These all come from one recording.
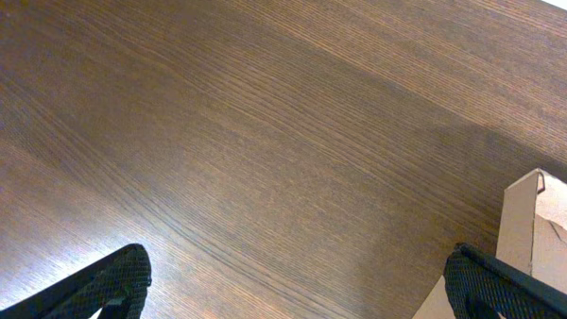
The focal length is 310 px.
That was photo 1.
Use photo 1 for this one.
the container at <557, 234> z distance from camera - 29.8 cm
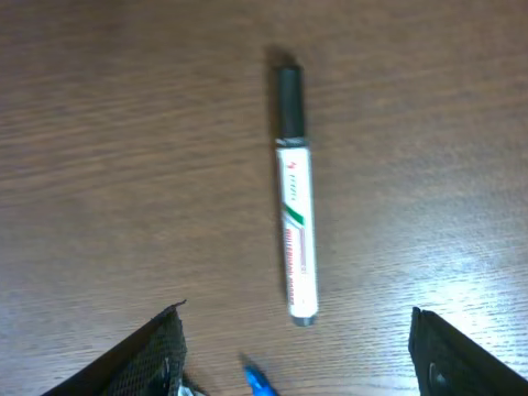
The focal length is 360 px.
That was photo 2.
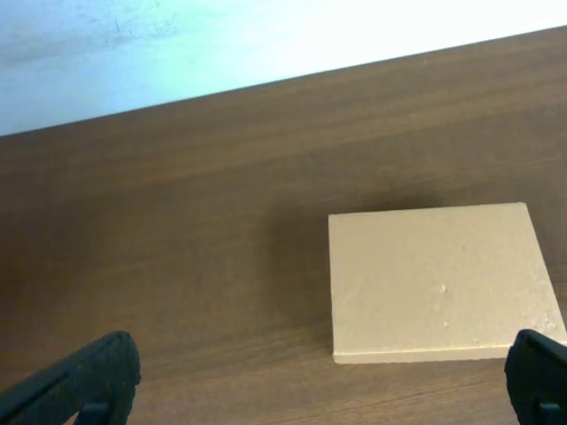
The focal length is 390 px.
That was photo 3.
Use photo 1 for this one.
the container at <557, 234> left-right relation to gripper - right
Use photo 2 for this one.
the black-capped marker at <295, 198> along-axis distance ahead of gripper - 9.2 cm
